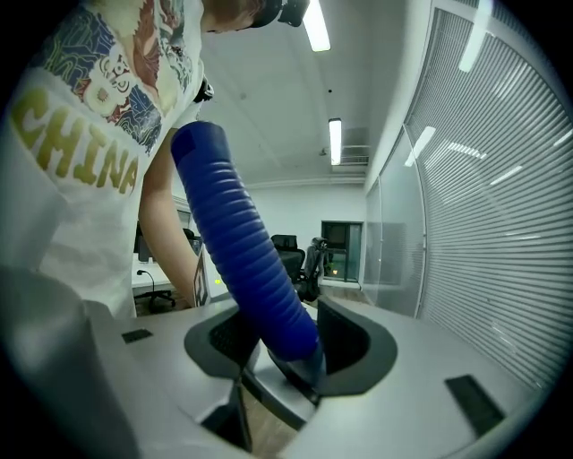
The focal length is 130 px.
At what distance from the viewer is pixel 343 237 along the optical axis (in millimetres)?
4065

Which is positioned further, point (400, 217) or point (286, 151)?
point (286, 151)

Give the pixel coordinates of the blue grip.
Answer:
[243, 242]

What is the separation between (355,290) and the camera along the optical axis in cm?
332.8

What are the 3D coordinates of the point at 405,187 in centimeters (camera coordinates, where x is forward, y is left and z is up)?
(134.6, -147.5, 51.6)

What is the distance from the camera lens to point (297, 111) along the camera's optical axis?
2.39m

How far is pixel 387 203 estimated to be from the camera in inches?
79.31

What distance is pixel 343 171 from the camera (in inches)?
148.28

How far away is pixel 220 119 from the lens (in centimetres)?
248.4

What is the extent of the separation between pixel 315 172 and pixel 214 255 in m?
4.77

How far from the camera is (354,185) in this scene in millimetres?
3890

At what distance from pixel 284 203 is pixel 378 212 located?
9.607ft

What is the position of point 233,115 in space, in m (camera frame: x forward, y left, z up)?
(2.412, 1.249, 2.587)

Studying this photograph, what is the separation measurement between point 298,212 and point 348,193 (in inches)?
67.73

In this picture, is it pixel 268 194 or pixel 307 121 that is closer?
pixel 307 121

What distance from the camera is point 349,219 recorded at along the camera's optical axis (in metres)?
3.88

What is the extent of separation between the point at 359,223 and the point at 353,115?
2.97 meters
